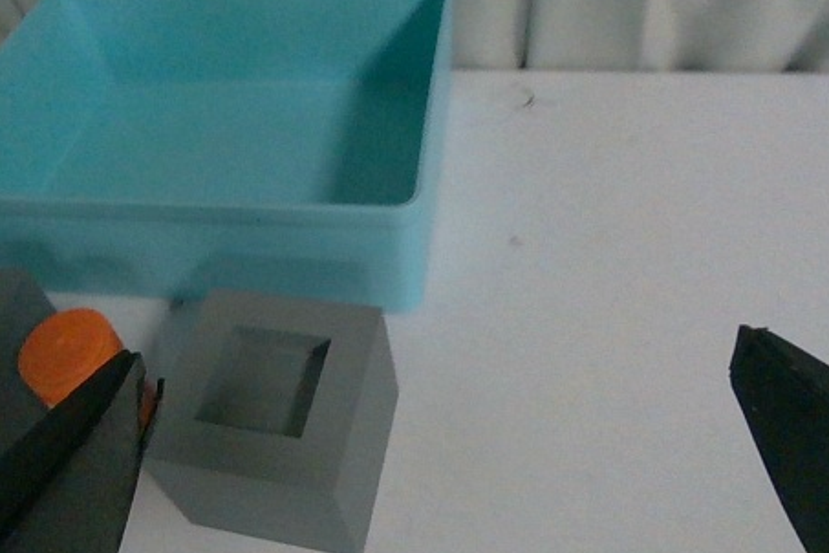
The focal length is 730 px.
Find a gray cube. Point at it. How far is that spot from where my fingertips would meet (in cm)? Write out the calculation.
Where the fingertips would meet: at (407, 357), depth: about 10.0 cm
Gray cube: at (282, 387), depth: about 32.9 cm
Ahead = object depth - fingertip depth = 32.9 - 10.0 = 22.9 cm
Right of the fingertips: about -3.8 cm
Down from the fingertips: about 6.5 cm
Distance = sqrt(ahead^2 + right^2 + down^2) = sqrt(22.9^2 + (-3.8)^2 + 6.5^2) = 24.1 cm
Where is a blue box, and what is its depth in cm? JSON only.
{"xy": [75, 134], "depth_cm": 58.8}
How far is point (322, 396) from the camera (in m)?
0.310
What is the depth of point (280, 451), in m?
0.297
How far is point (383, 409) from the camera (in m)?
0.359
